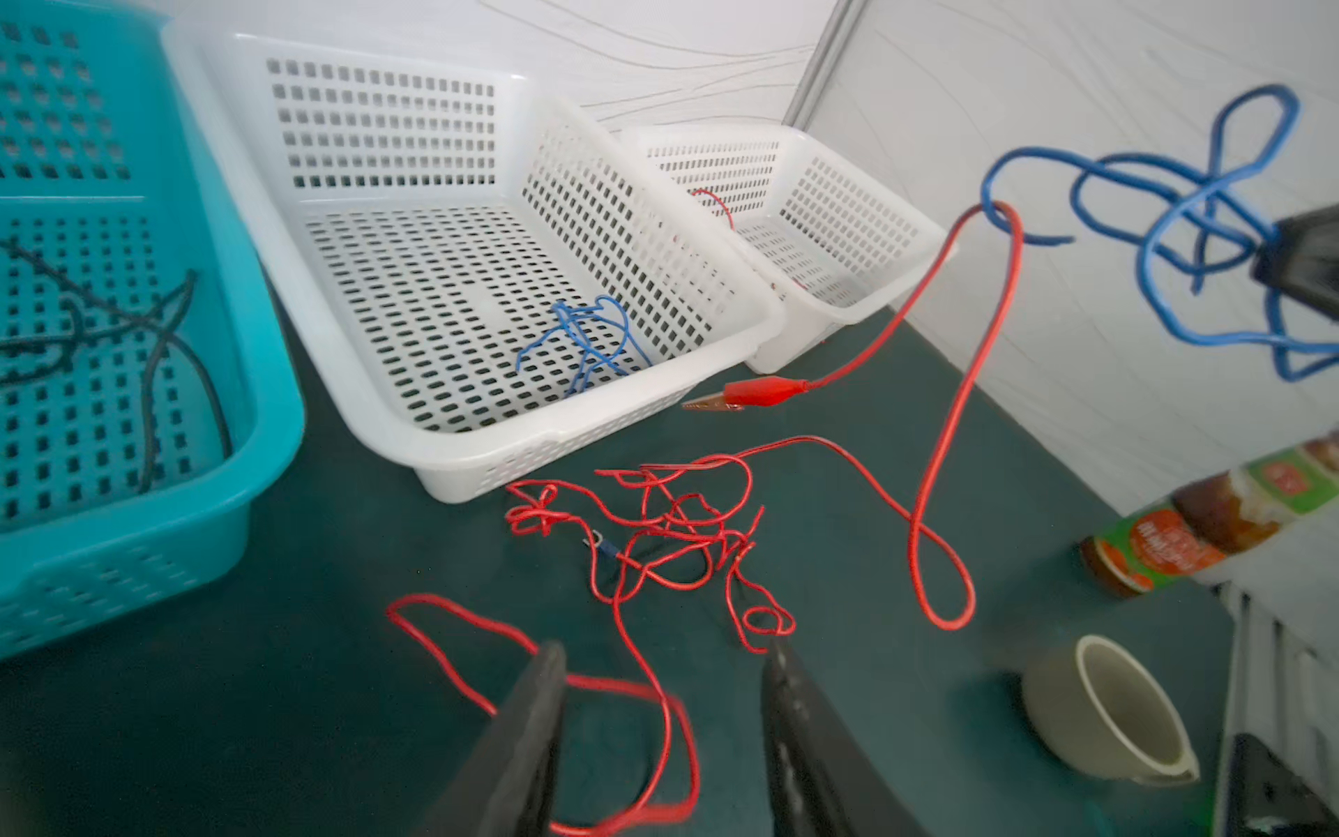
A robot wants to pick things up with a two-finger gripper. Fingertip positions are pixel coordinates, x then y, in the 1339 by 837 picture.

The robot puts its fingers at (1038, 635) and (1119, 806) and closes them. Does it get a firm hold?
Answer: Yes

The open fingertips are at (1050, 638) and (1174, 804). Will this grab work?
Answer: Yes

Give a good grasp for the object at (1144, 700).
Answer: [[1040, 634], [1148, 815]]

